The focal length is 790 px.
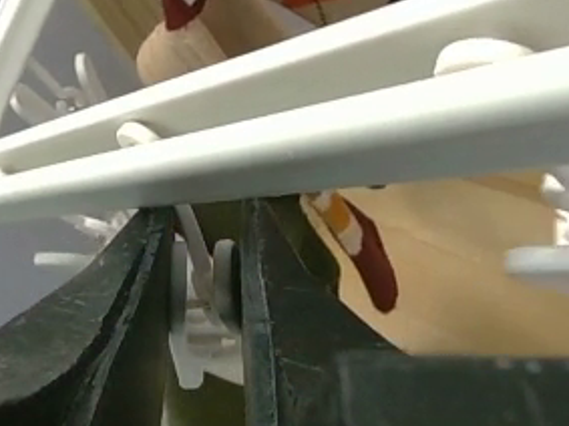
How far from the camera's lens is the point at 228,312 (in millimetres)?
147

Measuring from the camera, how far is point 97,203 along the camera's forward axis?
0.478ft

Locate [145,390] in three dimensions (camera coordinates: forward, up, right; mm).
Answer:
(103, -22, -18)

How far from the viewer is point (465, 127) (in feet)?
0.312

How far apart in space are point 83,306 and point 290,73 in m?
0.047

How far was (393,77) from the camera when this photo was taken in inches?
4.38

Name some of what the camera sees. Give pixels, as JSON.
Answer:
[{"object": "hanger", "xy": [541, 77]}]

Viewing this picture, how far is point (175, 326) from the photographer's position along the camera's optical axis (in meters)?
0.142

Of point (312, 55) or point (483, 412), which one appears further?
point (312, 55)

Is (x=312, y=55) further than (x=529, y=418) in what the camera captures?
Yes

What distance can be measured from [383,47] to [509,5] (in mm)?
19

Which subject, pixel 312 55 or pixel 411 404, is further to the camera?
pixel 312 55

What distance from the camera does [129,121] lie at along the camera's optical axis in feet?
0.457

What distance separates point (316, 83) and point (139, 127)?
36 mm

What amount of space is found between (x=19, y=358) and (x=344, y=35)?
6.3cm

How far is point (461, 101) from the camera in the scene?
9.4 centimetres

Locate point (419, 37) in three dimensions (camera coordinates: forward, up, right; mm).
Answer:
(105, 24, 18)

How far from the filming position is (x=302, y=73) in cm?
11.7
